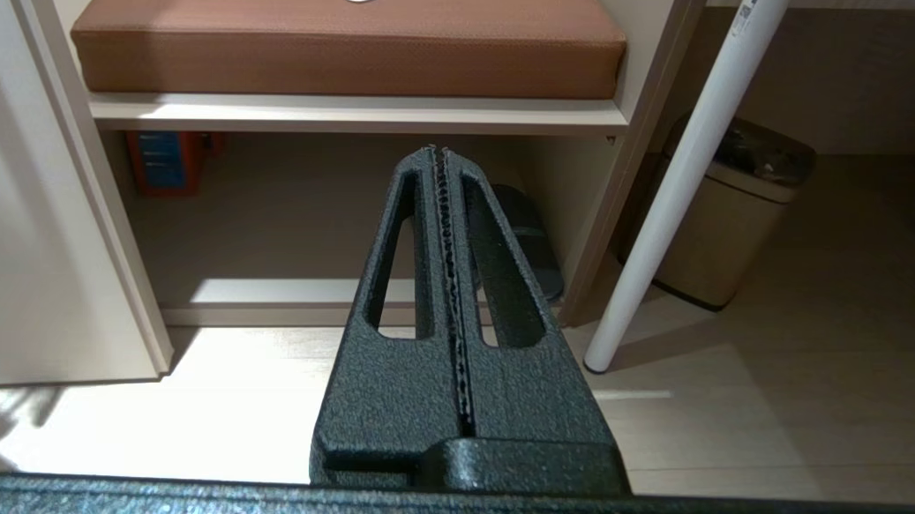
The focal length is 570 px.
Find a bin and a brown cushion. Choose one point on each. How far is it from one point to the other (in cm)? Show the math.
Bin: pixel (761, 168), depth ≈ 84.2 cm
Brown cushion: pixel (220, 17), depth ≈ 69.2 cm
Gap across the image ≈ 78.3 cm
Depth gap = 84.2 - 69.2 = 15.0 cm
Distance = √(gap across the image² + depth gap²) = √(78.3² + 15.0²) = 79.7 cm
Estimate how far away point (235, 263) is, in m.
0.995
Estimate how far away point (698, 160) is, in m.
0.638
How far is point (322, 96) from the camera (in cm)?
73.5
